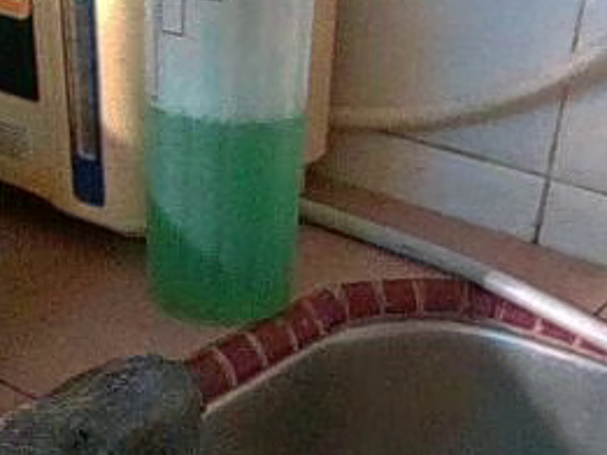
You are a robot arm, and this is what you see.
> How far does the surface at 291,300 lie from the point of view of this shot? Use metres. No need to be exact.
Approximately 0.39 meters
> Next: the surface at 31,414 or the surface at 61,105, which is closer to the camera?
The surface at 31,414
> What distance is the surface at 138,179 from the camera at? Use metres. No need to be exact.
Approximately 0.38 meters
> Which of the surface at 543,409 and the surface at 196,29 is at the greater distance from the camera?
The surface at 543,409
